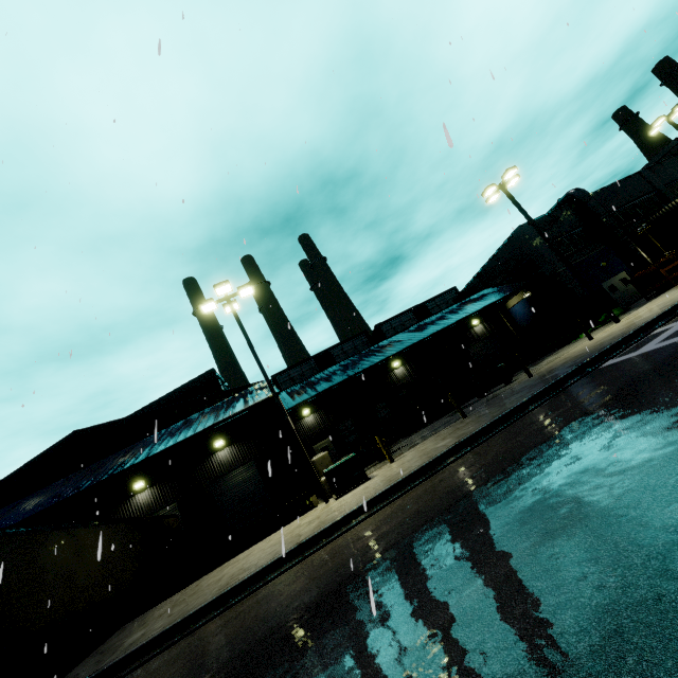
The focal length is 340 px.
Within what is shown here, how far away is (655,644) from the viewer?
1.89 meters

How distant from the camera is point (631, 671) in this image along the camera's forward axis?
1829mm

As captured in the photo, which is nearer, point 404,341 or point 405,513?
point 405,513

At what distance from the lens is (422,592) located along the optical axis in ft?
12.3

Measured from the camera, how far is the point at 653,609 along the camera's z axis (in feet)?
6.86

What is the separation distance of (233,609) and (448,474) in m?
5.55

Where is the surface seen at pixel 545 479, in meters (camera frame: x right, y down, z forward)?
(2.92, 1.99, 4.80)

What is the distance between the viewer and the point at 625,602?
7.37 feet

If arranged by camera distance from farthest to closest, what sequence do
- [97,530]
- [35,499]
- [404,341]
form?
[404,341] → [35,499] → [97,530]

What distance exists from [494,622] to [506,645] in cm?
30

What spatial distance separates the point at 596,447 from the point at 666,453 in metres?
1.21

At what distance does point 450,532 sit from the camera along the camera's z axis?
4.85 m

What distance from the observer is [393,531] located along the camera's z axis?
630 cm

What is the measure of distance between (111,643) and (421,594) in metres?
11.1

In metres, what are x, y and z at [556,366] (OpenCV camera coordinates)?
(9.18, 1.14, 14.30)

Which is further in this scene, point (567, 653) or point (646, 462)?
point (646, 462)

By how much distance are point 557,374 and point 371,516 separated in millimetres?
8240

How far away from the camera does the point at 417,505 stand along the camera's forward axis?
700 centimetres

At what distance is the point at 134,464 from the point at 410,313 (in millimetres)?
28886

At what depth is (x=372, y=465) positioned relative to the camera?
18734mm

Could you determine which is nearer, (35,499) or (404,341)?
(35,499)

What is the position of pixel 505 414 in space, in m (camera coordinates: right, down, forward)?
(4.93, 2.24, 10.02)

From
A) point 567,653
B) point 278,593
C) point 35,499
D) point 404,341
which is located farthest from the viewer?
point 404,341
